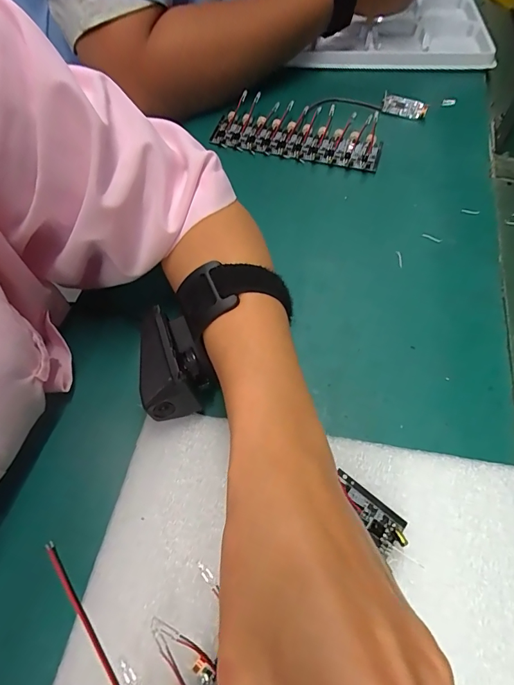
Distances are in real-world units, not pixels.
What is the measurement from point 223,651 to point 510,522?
6.46 inches

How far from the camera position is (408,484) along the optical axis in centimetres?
21.4

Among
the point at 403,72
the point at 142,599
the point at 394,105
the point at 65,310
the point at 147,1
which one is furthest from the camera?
the point at 403,72

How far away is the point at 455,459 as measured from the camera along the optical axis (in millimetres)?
220

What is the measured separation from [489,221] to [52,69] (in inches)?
12.83

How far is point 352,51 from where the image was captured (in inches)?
17.89

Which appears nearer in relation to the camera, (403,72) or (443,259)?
(443,259)

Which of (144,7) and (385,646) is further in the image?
(144,7)

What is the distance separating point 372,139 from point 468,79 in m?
0.19

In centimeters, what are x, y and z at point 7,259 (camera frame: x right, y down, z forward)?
(-13.3, -4.4, 21.2)

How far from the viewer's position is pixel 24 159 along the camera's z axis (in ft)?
0.60

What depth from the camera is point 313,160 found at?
0.37 meters

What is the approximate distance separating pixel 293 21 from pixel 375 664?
556 mm

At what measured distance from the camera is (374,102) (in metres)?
0.42

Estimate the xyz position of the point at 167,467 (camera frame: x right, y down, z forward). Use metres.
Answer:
(-0.049, 0.069, 0.220)

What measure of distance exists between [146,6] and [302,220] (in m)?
0.23

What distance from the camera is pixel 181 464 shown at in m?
0.22

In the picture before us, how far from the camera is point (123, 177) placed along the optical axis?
0.677ft

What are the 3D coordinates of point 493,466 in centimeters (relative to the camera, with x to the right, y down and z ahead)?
(13.0, 6.8, 21.8)

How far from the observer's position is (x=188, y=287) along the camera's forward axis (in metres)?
0.21

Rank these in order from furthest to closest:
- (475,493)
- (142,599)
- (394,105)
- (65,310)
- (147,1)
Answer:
(394,105) > (147,1) > (65,310) > (475,493) > (142,599)

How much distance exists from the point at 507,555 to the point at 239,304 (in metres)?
0.18

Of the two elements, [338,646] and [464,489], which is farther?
[464,489]
